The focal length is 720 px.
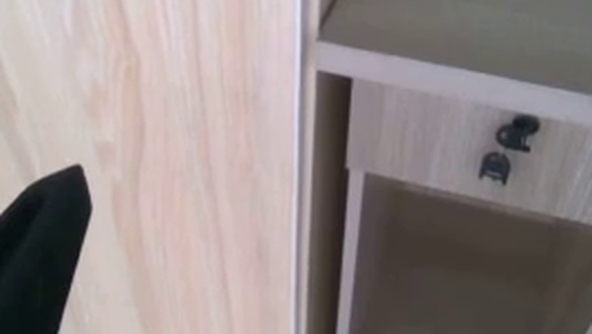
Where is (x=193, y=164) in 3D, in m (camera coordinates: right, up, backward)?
(-0.097, 0.000, -0.705)

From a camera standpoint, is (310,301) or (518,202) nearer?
(518,202)

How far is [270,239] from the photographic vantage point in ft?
2.46

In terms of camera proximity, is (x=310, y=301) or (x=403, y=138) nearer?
(x=403, y=138)

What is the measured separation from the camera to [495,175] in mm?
596

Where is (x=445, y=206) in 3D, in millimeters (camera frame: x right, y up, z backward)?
(235, -65, -1157)

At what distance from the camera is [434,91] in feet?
1.84

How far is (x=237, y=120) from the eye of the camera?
0.65m

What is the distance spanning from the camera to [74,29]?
63.4 cm

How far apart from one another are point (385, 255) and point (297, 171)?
1.529 feet

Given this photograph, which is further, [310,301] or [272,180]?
[310,301]

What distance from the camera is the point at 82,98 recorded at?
2.265 feet

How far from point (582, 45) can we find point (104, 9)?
1.241 ft

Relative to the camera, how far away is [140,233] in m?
0.81

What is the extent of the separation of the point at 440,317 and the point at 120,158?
0.53m

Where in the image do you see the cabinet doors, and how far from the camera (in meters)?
[102, 69], 0.657 meters

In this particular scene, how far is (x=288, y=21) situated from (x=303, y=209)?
207 millimetres

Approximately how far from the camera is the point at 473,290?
1.06 meters
